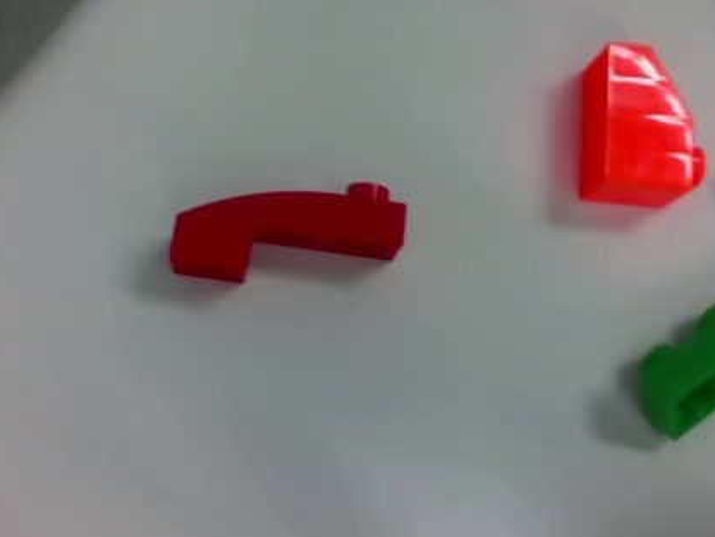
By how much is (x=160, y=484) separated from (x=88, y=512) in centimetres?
1.5

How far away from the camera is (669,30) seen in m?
0.247

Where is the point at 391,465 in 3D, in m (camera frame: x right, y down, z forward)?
(0.007, 0.041, 0.218)

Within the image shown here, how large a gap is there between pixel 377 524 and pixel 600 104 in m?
0.101

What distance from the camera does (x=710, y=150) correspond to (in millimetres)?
242

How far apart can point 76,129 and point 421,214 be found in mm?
78

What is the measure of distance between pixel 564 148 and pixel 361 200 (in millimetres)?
53

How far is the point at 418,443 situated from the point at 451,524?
1.7 centimetres

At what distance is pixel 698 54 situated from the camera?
246 millimetres

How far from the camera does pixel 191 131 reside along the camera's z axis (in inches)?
8.97

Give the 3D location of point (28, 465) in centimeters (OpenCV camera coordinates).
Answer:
(-6.6, 4.0, 20.9)

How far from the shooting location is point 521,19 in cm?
24.3

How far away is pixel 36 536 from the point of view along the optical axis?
207 millimetres

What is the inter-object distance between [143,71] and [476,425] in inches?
4.16

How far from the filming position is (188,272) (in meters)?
0.215

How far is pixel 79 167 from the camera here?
0.732 feet

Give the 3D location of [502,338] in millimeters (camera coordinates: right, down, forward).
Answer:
(31, 15, 227)

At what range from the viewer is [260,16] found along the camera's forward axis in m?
0.235
